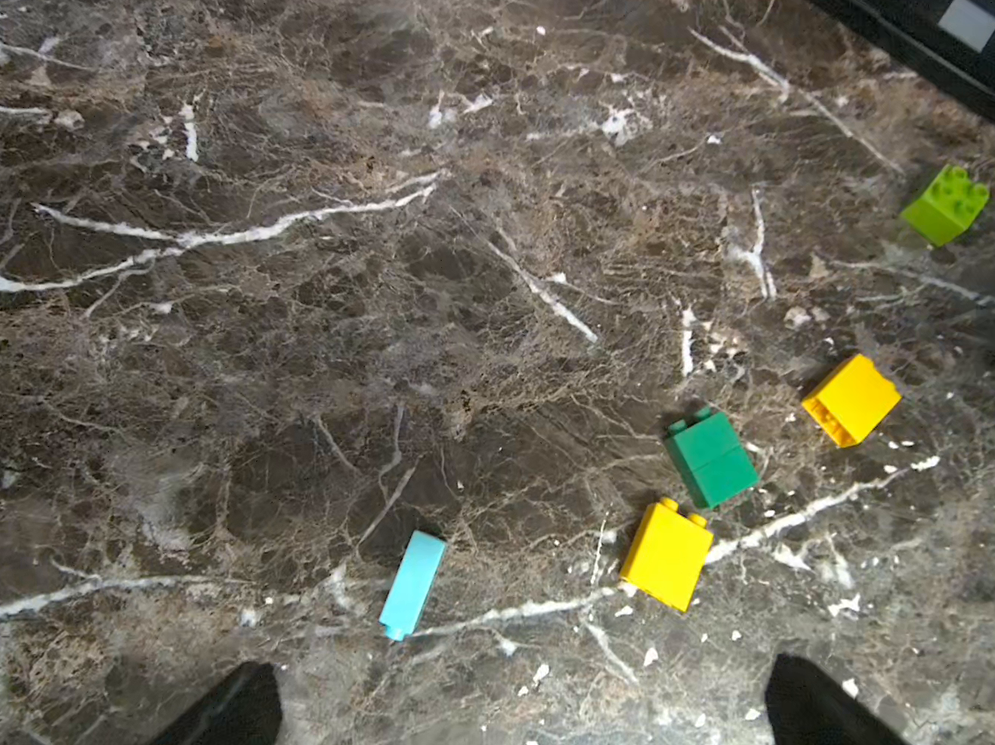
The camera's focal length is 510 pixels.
How much is the width of the small dark green plastic brick near (706,451)? Report lengths in centimeters. Reply in plain English. Answer: Around 3.6 cm across.
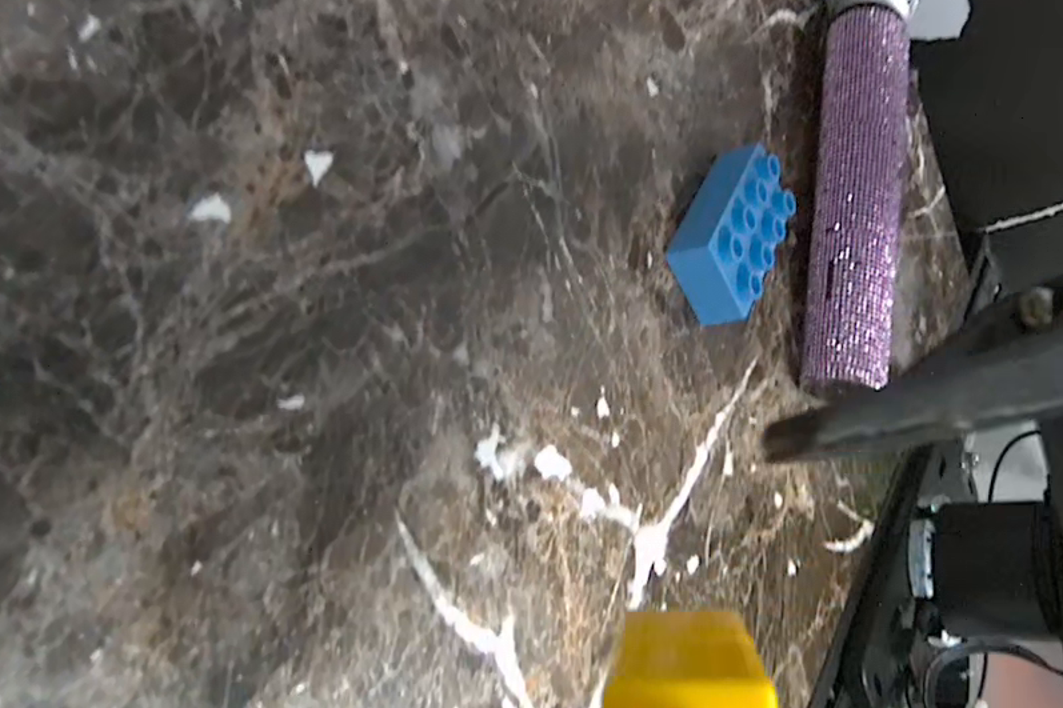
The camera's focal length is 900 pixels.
How much is the width of the blue brick? Report lengths in centimeters. Reply in plain English. Answer: Around 3.6 cm across.
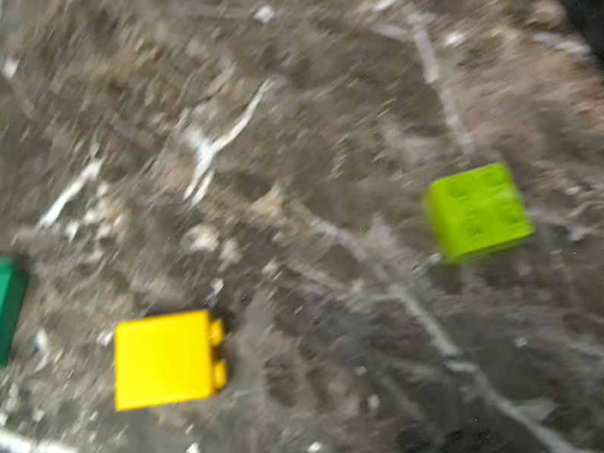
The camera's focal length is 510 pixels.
How much is the width of the yellow studded plastic brick near (170,365)? Report lengths in centimeters. Reply in plain English. Answer: Around 4.2 cm across.
